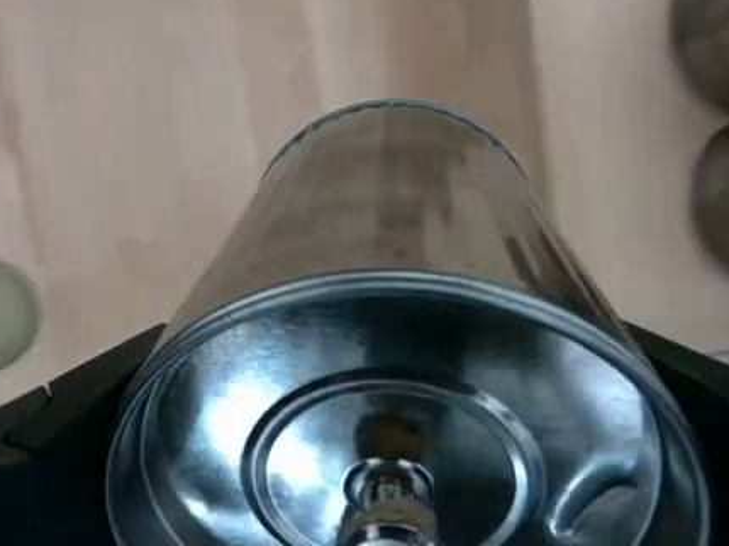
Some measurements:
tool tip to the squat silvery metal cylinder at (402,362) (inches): 1.5
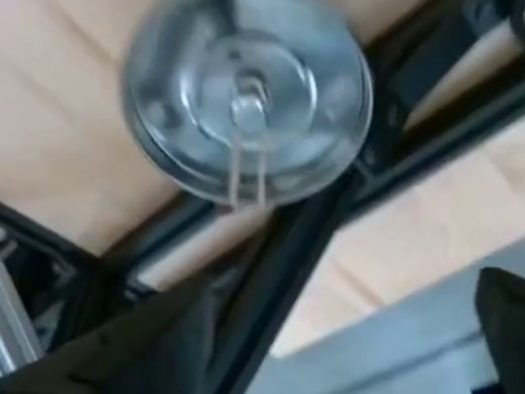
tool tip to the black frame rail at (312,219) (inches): 2.8
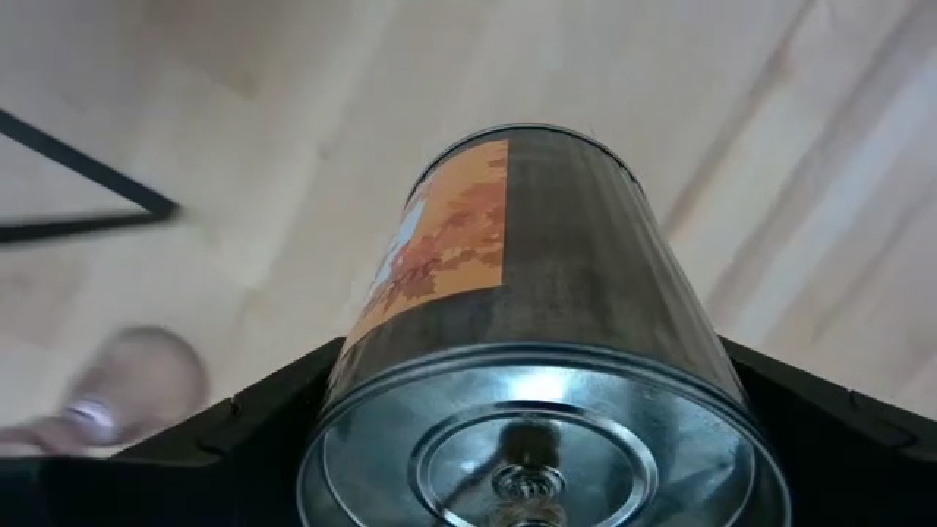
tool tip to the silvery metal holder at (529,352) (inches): 2.0
